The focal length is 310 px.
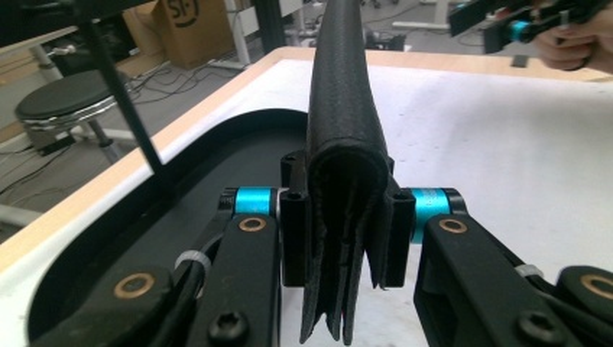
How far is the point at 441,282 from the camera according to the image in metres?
0.07

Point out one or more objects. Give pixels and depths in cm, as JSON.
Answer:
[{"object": "long black leather wallet", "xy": [344, 123], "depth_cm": 8.4}]

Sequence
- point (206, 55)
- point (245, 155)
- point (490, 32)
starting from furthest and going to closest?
point (206, 55)
point (245, 155)
point (490, 32)

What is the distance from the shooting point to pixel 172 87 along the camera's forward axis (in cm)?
214.2

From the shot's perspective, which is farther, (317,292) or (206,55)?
(206,55)

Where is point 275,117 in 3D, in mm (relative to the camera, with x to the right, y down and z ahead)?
(-37, -66, 375)

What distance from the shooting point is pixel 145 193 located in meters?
0.29

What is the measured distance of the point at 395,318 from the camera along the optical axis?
20.1 cm

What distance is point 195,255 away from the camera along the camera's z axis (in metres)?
0.07

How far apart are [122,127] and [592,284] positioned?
2034mm

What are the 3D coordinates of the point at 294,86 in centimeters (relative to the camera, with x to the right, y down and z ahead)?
(-1.9, -13.5, 48.4)

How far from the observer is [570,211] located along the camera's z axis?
246 mm

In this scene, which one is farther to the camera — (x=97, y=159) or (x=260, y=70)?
(x=97, y=159)

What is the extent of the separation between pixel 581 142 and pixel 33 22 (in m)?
0.45

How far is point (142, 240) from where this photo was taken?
0.28m

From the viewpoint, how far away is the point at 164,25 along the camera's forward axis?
2185 mm

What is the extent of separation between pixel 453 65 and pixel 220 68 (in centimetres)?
208.5

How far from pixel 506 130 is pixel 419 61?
0.775ft
